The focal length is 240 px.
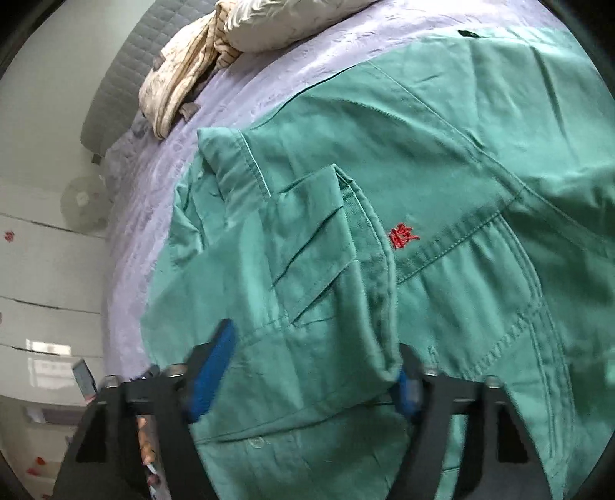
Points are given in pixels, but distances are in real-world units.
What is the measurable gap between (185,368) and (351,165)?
0.445 ft

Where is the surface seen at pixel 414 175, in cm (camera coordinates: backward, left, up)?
(-10.7, -5.7, 4.5)

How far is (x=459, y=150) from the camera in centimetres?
9.0

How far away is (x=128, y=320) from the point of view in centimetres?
40.2

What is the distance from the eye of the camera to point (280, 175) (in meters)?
0.164

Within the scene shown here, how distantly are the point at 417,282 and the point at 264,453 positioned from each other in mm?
165

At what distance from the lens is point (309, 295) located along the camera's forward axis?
0.123m

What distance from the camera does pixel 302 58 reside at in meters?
0.206

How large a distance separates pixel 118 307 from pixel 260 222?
1.918 ft

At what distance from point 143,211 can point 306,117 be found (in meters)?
0.483

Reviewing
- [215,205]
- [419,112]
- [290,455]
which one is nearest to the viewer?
[419,112]

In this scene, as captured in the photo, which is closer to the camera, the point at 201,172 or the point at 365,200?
the point at 365,200

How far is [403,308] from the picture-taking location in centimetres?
10.5

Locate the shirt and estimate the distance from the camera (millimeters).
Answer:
(442,162), 96 millimeters

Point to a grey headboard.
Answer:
(115, 96)

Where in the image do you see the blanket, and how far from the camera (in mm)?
[181,81], 404 mm

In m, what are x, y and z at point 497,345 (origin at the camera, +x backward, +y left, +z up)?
(-0.074, -0.086, -0.037)

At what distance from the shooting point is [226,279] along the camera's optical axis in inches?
6.66

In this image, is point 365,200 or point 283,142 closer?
point 365,200

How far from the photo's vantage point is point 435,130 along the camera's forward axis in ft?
0.319
